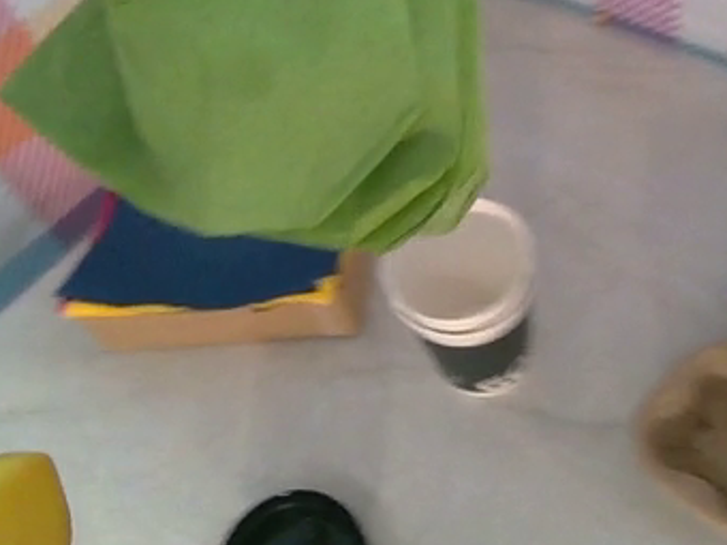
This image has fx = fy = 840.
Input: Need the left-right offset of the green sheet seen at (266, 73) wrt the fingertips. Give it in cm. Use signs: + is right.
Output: -5.5
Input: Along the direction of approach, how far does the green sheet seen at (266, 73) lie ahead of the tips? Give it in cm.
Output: 14.4
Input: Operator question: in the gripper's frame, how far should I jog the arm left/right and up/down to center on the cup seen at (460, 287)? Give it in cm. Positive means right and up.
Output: (-0.7, -21.0)
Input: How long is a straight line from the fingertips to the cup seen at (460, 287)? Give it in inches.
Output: 16.3
